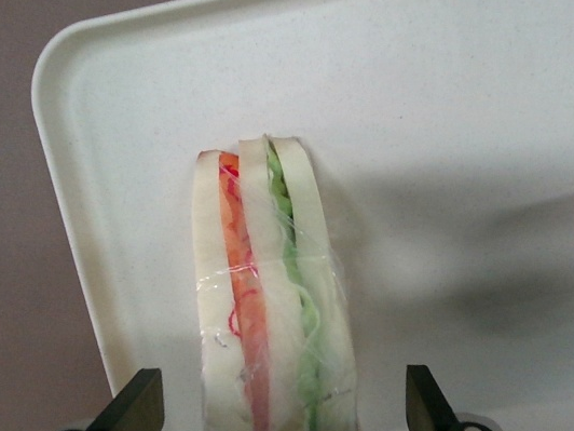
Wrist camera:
<question>Looking at this photo, what's the depth of the surface at 366,364 in cm? Just the number.</question>
<answer>19.7</answer>
<question>Tell me the distance from the camera to the surface at 281,427. In cm, please. Just the number.</question>
<answer>13.2</answer>
<question>i need the depth for the surface at 569,31
In cm, please. Just the number.</question>
<answer>15.6</answer>
